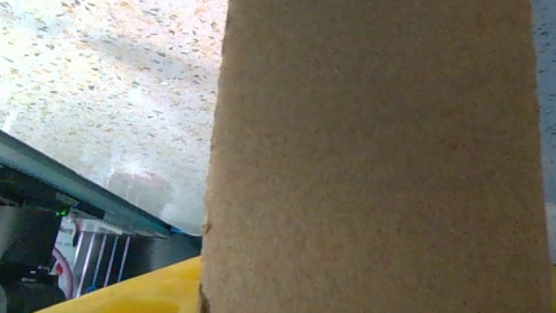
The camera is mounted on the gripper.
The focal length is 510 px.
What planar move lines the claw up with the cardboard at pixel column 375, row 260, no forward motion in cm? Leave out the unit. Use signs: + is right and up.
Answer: +0, +3
